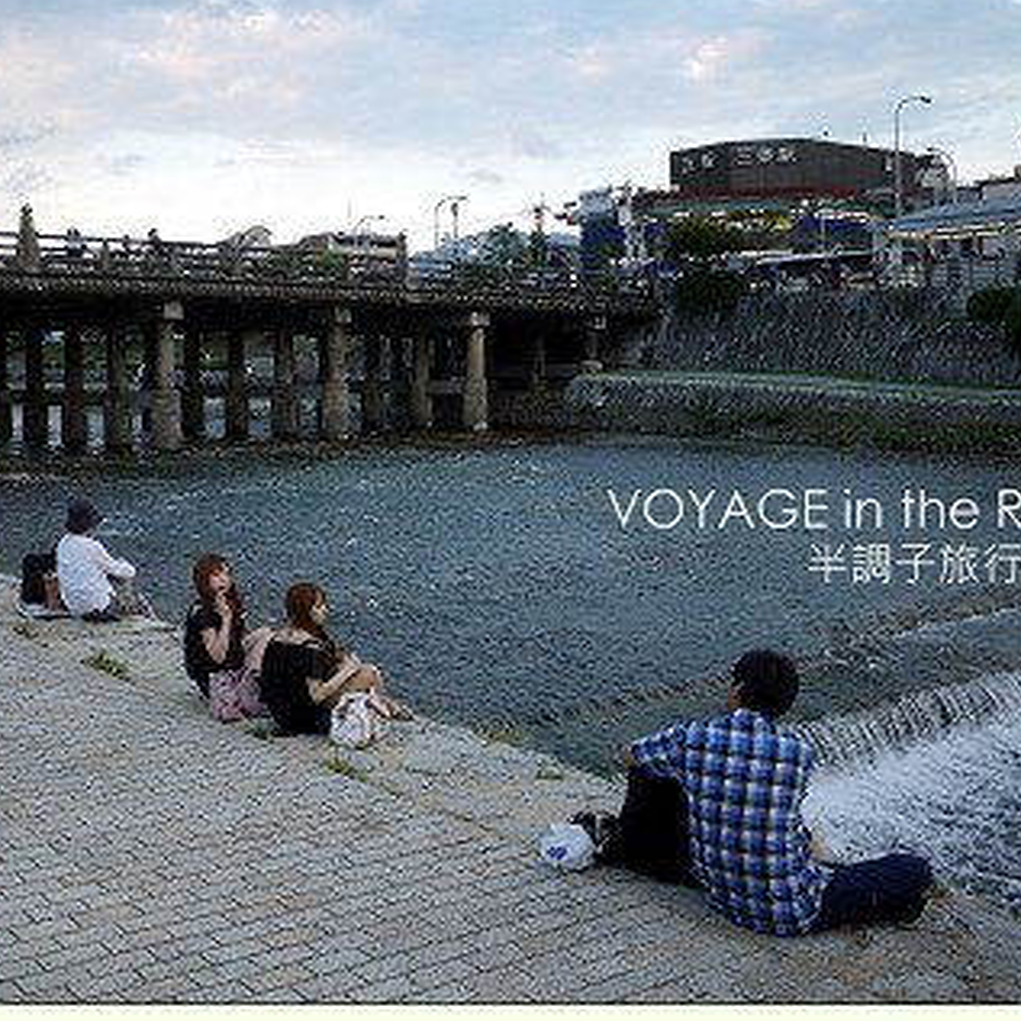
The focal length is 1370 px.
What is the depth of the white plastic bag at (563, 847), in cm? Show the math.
Edge pixels: (538, 847), (595, 847)
Actual size ≈ 25.2 cm
Size in pixels = 595 - 538 = 57 px
Depth = focal length × actual size / size in pixels = 1370 × 25.2 / 57 = 605.7 cm
